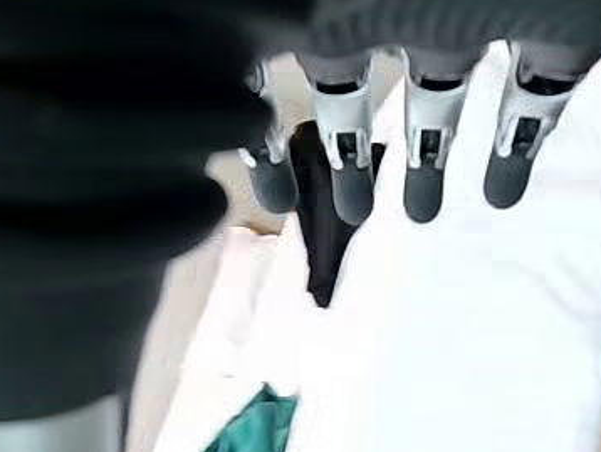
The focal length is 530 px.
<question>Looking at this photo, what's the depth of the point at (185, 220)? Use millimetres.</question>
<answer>The point at (185, 220) sits about 75 mm away.</answer>
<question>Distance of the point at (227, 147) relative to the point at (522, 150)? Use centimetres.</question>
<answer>9.9 cm or so.</answer>
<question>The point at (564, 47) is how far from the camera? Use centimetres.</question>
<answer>About 9.3 cm.</answer>
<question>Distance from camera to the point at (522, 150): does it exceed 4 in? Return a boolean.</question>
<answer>true</answer>
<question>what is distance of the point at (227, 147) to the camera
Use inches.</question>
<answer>3.0 in, roughly.</answer>
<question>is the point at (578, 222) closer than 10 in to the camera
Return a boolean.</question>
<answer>false</answer>
